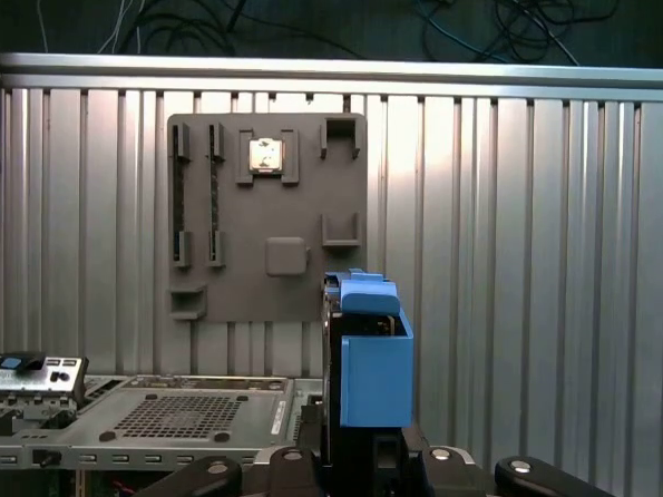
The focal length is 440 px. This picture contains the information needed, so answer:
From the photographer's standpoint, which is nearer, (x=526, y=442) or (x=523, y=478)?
(x=523, y=478)

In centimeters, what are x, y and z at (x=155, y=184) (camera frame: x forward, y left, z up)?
(47.1, 18.8, 6.8)

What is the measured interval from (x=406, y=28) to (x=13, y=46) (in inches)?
46.56

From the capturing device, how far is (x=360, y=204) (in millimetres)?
469

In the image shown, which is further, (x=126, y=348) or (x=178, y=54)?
(x=178, y=54)

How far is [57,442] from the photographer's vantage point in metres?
0.30

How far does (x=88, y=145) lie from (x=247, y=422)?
338 mm

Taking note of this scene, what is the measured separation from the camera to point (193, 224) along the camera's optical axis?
0.46m

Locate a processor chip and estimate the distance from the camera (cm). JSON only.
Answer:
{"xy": [264, 156], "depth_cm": 45.1}

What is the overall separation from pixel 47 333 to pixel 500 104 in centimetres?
54.8

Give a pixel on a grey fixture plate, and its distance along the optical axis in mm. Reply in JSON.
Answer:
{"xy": [266, 217], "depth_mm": 463}

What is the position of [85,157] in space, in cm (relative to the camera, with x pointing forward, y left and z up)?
(47.1, 26.4, 9.7)

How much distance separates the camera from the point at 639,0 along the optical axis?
133.0 centimetres

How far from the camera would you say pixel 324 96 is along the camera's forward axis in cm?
47.5

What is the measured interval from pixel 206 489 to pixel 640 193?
1.790ft

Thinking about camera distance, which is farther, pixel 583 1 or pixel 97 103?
pixel 583 1

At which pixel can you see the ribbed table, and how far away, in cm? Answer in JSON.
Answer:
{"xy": [533, 261], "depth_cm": 47.7}

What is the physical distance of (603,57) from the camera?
1335 millimetres

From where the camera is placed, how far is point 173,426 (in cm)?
33.2

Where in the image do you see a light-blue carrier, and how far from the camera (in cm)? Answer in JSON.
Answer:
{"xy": [373, 372], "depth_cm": 11.3}

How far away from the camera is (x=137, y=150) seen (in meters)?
0.47
